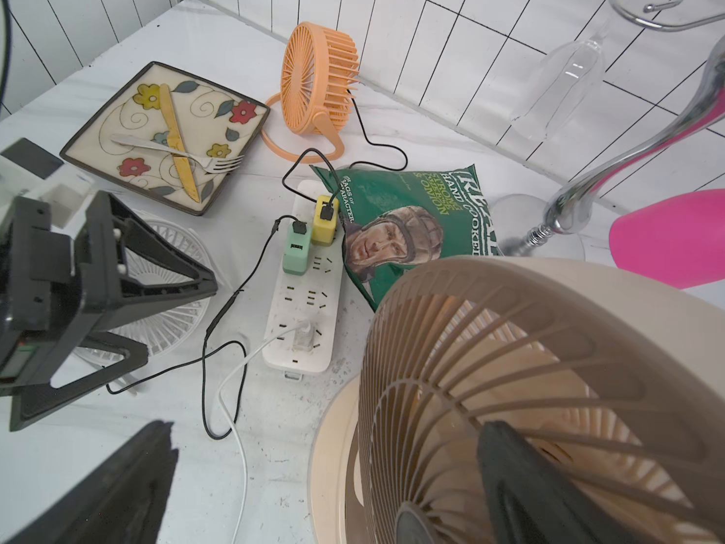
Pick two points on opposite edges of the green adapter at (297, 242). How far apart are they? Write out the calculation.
Physical span ≈ 5.6 cm
Edge pixels: (293, 274), (300, 221)
Apparent span = √((300 − 293)² + (274 − 221)²) = 53 px
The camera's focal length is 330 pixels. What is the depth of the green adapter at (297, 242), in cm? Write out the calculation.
Distance from the camera = focal length × physical span ÷ apparent span = 330 × 5.6 ÷ 53 = 34.9 cm
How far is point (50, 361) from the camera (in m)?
0.17
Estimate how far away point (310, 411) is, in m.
0.35
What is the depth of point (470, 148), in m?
0.56
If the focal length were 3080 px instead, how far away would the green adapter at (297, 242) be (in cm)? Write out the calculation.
Distance from the camera = focal length × physical span ÷ apparent span = 3080 × 5.6 ÷ 53 = 325.4 cm
